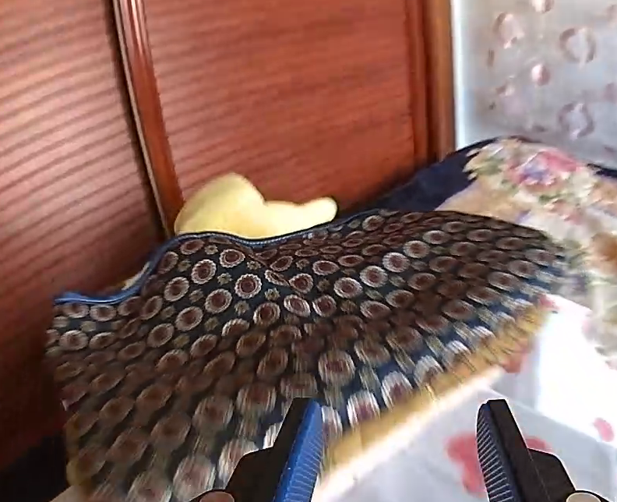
Input: What's the z-distance of the point at 124,499 from the camera?
Output: Depth: 23.0 cm.
Input: What's the z-distance of the point at 180,425 from the camera?
Output: Depth: 25.6 cm.
Input: What's the z-distance of the point at 240,372 from the camera?
Output: Depth: 28.7 cm.
Input: What's the z-distance of the point at 141,164 from the camera?
Output: Depth: 77.0 cm.
Input: What's the z-distance of the point at 310,365 from the camera?
Output: Depth: 28.6 cm.
Input: What's the z-distance of the point at 199,153 from the camera?
Output: Depth: 82.4 cm.
Input: I need the actual distance from the point at 249,173 to the point at 310,365, not the on-screen one.
Output: I get 67.5 cm.
